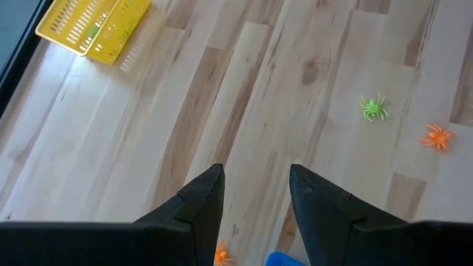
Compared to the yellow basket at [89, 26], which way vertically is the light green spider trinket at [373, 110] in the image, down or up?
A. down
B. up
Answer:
A
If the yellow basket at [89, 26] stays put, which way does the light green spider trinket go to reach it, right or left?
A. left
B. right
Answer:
A
